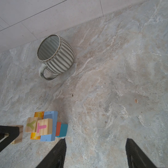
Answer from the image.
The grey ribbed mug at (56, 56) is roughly 9.4 cm across.
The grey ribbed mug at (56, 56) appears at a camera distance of 25.4 cm.
